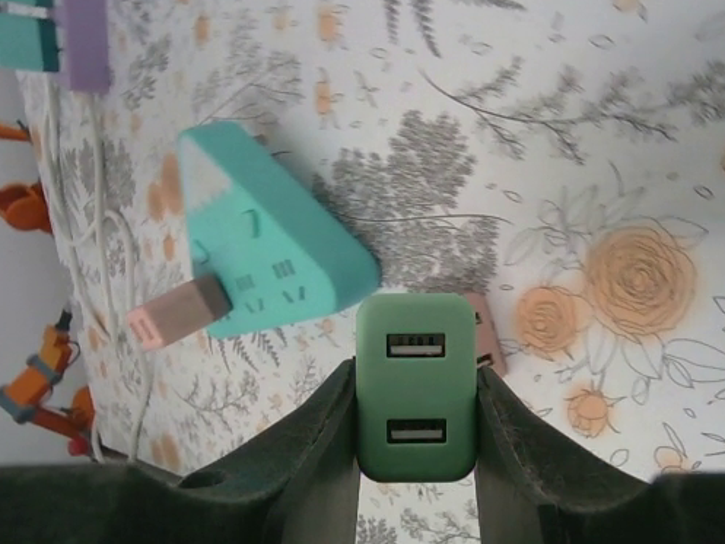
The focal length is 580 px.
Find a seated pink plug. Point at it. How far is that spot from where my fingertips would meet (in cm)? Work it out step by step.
Where the fingertips would meet: at (419, 376), depth ≈ 14.9 cm
Seated pink plug: at (177, 312), depth ≈ 31.4 cm
Ahead = object depth - fingertip depth = 31.4 - 14.9 = 16.5 cm
Right of the fingertips ≈ -13.5 cm
Down from the fingertips ≈ -1.3 cm
Distance = √(ahead² + right² + down²) = √(16.5² + (-13.5)² + (-1.3)²) = 21.4 cm
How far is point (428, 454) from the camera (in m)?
0.087
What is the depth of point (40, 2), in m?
0.452
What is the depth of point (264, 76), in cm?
32.9
